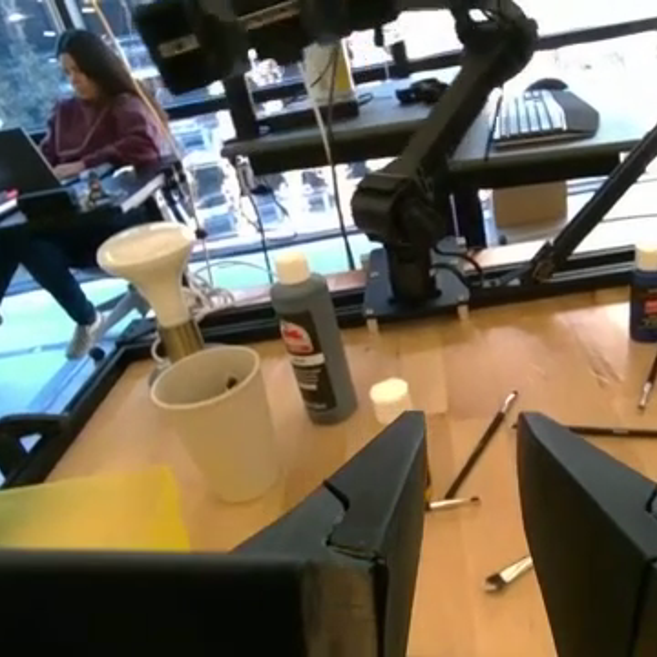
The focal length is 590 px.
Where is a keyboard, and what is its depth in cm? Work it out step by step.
Position in the image: (544, 117)
Endpoints: (497, 121), (595, 111)
Size in pixels = √((595 - 497)² + (121 - 111)²) = 99 px
Real size ≈ 19.0 cm
Depth = focal length · real size / size in pixels = 590 · 19.0 / 99 = 113.2 cm
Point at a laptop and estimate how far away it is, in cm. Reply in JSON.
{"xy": [0, 161], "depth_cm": 209.9}
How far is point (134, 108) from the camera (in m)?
2.381
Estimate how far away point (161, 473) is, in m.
0.429
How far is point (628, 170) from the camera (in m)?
0.629
